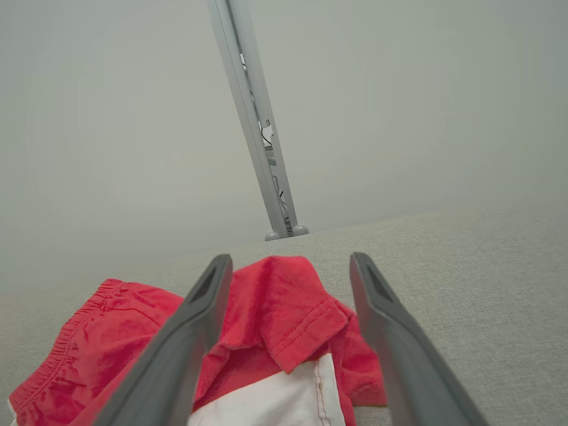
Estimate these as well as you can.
**depth of the point at <60, 15>**
54.6 cm.

**Work out how far the point at <436, 197> is from the camera's viewpoint.**
68.9 cm.

**Give me the difference in range between the point at <244, 83> and the point at <484, 377>, the first being farther.**
41.4 cm.

**Checking: how far is the point at <554, 213> from the point at <484, 377>?**
28.5 cm.

**Q: distance between the point at <60, 15> and the point at <184, 336>?**
75.0 cm.

**quick q: the point at <184, 336> farther from cam than the point at <278, 319>?**
Nope.

